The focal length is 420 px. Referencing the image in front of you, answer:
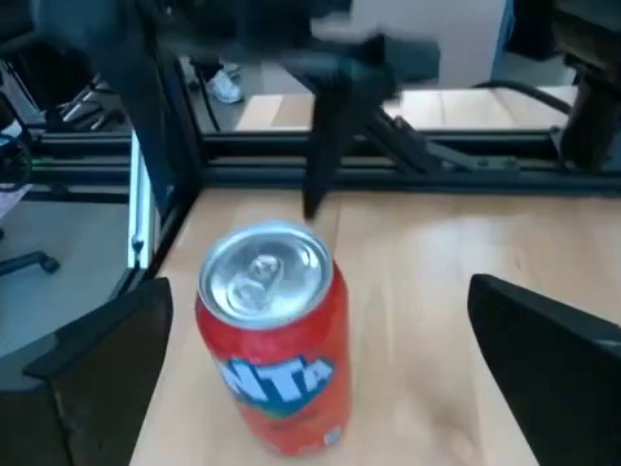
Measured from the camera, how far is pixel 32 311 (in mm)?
1305

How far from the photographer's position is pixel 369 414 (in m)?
0.239

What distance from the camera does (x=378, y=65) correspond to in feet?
0.659

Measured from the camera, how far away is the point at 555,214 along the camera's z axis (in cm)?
34.4

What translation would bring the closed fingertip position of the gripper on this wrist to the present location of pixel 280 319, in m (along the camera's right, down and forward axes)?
(-0.013, 0.011, 0.034)

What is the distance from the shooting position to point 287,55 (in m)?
0.200

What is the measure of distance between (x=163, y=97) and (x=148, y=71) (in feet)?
0.620

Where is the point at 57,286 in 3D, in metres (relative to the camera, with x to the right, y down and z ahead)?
(-0.871, 0.185, 1.375)

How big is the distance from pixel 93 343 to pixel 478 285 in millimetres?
87

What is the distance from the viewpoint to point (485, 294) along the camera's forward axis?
102 millimetres

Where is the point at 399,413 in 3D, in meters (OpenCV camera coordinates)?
(0.049, 0.101, 0.239)

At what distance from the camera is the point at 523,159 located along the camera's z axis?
383mm

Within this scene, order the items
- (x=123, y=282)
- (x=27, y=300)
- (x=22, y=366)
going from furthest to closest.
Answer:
(x=27, y=300)
(x=123, y=282)
(x=22, y=366)

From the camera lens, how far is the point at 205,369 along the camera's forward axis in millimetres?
268

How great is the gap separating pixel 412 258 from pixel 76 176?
35.6 centimetres

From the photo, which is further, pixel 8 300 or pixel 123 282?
pixel 8 300

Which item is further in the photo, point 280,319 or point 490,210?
point 490,210

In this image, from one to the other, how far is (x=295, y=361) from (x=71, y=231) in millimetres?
1730

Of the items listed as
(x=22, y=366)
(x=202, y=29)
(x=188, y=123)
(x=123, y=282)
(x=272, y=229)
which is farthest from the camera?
(x=188, y=123)

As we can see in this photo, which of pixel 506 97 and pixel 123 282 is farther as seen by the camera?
pixel 506 97

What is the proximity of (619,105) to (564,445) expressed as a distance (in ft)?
1.026

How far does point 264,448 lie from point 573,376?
0.634ft

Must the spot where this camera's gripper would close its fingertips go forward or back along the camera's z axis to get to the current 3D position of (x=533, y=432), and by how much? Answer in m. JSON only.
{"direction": "back", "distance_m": 0.023}

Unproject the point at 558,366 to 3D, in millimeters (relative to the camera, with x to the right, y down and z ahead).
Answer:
(45, 25, 80)

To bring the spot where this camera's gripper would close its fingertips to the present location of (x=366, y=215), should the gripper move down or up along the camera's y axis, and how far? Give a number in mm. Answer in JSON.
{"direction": "up", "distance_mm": 33}

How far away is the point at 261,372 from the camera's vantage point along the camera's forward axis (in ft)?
0.502

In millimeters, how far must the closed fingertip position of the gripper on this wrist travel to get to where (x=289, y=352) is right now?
47
